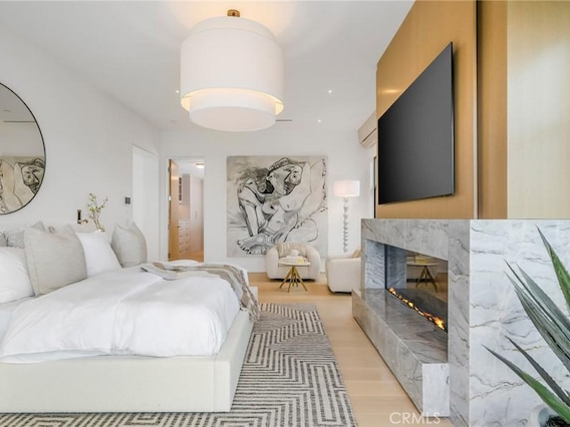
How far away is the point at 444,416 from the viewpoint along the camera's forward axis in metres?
1.86

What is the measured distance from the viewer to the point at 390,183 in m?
3.25

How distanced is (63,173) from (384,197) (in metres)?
3.35

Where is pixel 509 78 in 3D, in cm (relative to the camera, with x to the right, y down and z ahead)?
(107, -65, 171)

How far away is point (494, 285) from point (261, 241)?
5147 mm

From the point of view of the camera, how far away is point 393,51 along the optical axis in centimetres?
322

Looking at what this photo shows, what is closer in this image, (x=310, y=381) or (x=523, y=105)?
(x=523, y=105)

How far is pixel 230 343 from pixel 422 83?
2164 millimetres

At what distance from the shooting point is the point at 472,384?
165 centimetres

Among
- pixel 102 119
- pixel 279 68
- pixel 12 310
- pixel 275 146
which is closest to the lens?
pixel 12 310

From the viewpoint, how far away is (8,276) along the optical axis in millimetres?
2148

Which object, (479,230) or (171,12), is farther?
(171,12)

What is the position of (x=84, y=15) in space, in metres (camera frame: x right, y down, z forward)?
(-1.61, -1.59, 2.80)

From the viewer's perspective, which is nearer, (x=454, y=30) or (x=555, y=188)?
(x=555, y=188)

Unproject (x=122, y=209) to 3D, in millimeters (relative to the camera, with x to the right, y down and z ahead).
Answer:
(-2329, -50, 5011)

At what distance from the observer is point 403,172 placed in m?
2.90

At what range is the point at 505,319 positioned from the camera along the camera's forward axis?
1.65m

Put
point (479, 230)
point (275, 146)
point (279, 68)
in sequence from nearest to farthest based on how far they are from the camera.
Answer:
point (479, 230) < point (279, 68) < point (275, 146)

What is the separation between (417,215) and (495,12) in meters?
1.39

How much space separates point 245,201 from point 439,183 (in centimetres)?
467

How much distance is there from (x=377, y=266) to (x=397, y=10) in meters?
2.30

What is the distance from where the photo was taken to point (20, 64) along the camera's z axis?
314cm

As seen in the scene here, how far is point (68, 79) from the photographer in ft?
12.5
